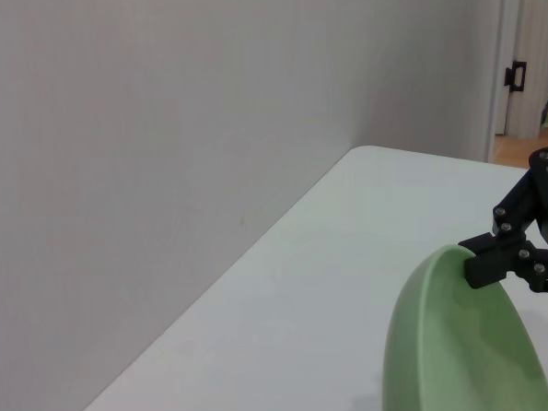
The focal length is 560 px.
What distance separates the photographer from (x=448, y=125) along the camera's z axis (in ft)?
4.109

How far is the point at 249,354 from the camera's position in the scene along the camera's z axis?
48.9 centimetres

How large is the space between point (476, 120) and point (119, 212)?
1.250 m

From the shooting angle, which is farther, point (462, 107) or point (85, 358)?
point (462, 107)

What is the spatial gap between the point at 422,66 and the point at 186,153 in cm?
65.2

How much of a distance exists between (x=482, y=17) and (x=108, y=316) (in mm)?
1175

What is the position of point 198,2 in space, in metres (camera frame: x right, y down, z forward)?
(-0.061, -0.165, 0.459)

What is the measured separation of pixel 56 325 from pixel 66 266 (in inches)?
1.74

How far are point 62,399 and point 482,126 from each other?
140.8 cm

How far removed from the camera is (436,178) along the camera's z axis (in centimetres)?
70.5

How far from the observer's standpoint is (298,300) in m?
0.540

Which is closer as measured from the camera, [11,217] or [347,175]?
[11,217]

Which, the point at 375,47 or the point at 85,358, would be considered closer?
the point at 85,358

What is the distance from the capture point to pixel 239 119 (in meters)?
0.549

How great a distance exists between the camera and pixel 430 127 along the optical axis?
3.738ft

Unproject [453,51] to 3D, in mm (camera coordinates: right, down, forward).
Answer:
(369, -318, 1160)

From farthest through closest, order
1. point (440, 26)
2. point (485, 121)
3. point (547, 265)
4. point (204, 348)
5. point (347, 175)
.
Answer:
point (485, 121)
point (440, 26)
point (347, 175)
point (204, 348)
point (547, 265)

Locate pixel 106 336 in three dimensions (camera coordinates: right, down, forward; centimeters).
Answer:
(-13.5, 10.6, 45.7)

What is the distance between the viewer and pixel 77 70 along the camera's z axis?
373 millimetres

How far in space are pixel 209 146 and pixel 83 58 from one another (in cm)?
16.2

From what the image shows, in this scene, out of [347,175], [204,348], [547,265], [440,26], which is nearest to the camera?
[547,265]

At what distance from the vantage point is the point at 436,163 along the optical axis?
0.736 metres

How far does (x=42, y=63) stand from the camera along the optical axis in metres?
0.350
